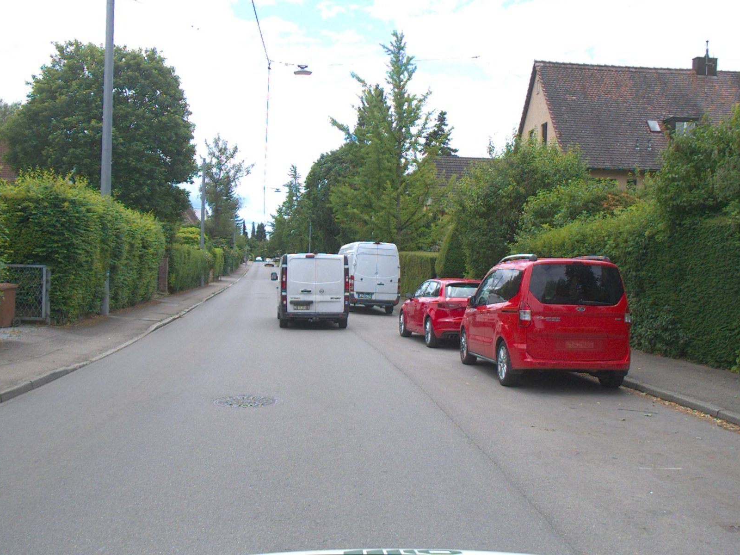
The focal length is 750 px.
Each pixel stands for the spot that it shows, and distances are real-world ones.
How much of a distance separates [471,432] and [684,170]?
21.9 feet

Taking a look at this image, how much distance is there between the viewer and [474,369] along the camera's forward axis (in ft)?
38.8

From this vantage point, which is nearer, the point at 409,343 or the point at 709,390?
the point at 709,390

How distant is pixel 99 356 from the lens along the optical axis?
1332 centimetres

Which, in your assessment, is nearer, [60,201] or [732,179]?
[732,179]

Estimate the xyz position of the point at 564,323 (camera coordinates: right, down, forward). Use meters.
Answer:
(2.54, 0.57, 9.77)

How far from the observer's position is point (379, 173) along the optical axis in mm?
45763

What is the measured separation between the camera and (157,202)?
1378 inches

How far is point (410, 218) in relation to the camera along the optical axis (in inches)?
1849

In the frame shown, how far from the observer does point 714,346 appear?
1159cm

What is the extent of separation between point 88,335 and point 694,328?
472 inches

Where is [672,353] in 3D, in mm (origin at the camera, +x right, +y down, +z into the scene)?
(5167, 1227, 12804)

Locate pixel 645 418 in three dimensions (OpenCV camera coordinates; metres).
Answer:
(2.99, 1.46, 8.13)

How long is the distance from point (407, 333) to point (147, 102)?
72.7 ft

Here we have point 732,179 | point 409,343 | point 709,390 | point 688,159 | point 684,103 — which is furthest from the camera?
point 684,103

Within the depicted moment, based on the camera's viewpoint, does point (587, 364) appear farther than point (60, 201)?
No

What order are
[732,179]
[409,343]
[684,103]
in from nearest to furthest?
[732,179], [409,343], [684,103]

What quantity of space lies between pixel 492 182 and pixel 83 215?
1336 centimetres

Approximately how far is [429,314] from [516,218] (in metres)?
9.90

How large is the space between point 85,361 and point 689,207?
1015cm

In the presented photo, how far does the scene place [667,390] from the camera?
934cm

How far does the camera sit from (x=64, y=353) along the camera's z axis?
42.3 ft

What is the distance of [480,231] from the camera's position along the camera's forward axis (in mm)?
26004
